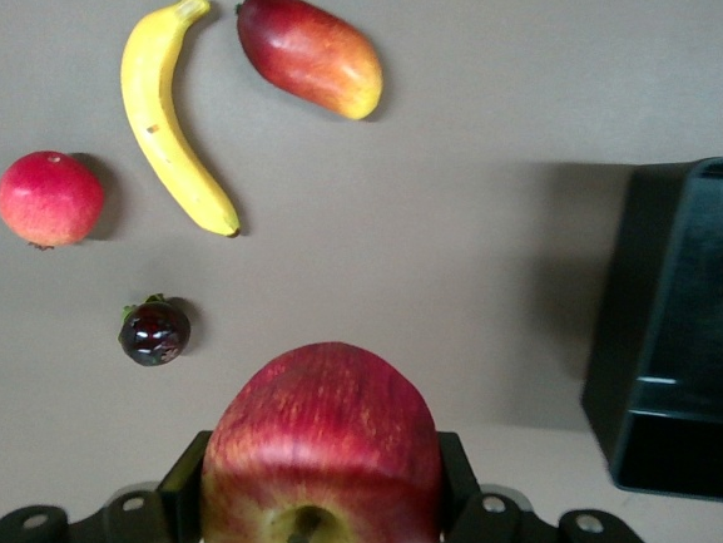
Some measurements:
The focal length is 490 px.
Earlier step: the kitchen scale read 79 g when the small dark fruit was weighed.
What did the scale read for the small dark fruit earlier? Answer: 79 g
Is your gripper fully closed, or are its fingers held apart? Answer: Its fingers are held open around a large red apple.
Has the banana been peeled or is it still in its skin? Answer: Still in its skin.
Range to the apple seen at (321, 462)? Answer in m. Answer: 0.116
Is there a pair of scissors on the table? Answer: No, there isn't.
